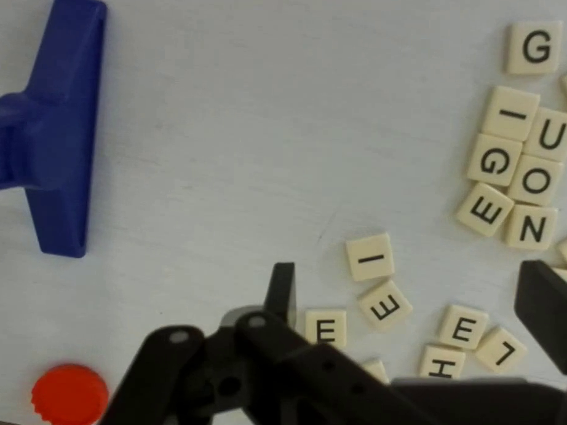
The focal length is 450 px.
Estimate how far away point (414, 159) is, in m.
0.184
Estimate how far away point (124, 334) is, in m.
0.205
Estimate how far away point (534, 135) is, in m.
0.179
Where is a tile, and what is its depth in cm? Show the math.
Position in the image: (511, 108)
Opposite edges: (505, 137), (516, 90)
Apparent size = sqrt((516 - 505)**2 + (137 - 90)**2) = 48 px
Real size ~ 1.8 cm
Distance from the camera = focal length * real size / apparent size = 450 * 1.8 / 48 = 16.9 cm
